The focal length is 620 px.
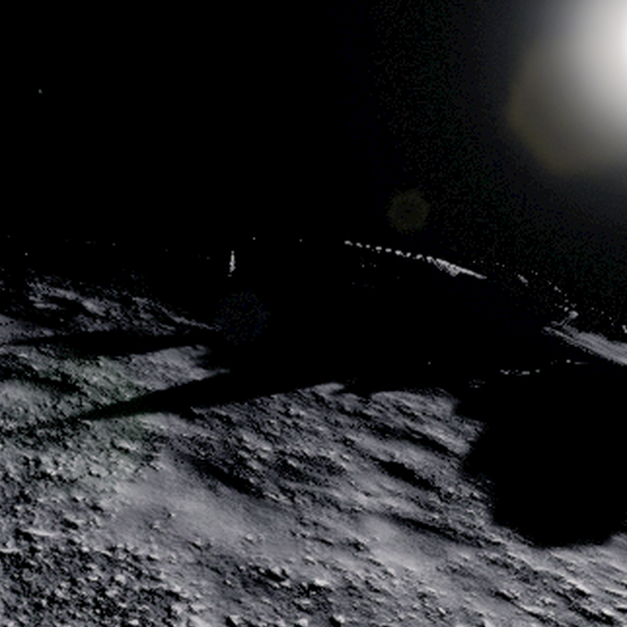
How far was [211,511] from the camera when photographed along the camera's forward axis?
15.7 ft

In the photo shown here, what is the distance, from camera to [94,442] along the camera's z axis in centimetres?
565

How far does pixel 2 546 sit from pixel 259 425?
3.21 metres

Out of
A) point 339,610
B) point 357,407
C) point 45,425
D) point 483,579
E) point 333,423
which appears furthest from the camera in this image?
point 357,407

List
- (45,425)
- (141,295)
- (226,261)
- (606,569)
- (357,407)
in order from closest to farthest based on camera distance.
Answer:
1. (606,569)
2. (45,425)
3. (357,407)
4. (141,295)
5. (226,261)

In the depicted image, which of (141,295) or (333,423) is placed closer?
(333,423)

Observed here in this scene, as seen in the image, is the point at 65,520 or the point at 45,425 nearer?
the point at 65,520

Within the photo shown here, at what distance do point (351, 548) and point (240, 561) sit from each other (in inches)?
35.0

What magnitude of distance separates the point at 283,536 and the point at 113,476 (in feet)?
4.78

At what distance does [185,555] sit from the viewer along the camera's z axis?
412 cm

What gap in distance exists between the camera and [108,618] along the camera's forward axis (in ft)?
11.3

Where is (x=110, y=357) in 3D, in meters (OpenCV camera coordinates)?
(-2.50, 0.52, 7.88)

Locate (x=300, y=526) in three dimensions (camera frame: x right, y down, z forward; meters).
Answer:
(-0.08, 1.58, 4.84)

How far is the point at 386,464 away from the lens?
659 cm

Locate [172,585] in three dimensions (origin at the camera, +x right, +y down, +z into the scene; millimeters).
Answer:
(-808, 1560, 3803)

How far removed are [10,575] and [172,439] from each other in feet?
8.04

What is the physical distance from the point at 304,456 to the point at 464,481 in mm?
1704

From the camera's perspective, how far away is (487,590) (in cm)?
441

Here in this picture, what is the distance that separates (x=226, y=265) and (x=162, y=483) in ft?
27.2

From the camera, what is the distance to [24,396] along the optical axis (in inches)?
246

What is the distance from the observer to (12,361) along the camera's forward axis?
705cm

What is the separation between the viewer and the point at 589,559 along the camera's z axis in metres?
5.34

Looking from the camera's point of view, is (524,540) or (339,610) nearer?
(339,610)
